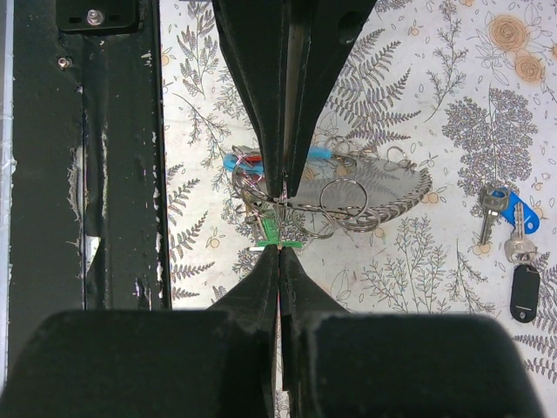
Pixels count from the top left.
What's the z-distance of the surface at [410, 59] from the camera?
317 millimeters from the camera.

What's the z-distance of the surface at [6, 252] from the camera?
270 millimeters from the camera.

What's the z-distance of the surface at [454, 97] from the camera?
312 millimeters from the camera.

What's the z-distance of the surface at [348, 74] from the camera?
312 millimeters from the camera.

What's the z-distance of the surface at [103, 231] from the camera?
279 millimeters from the camera.

What's the z-distance of the surface at [124, 39] from the camera?
307 millimeters from the camera.

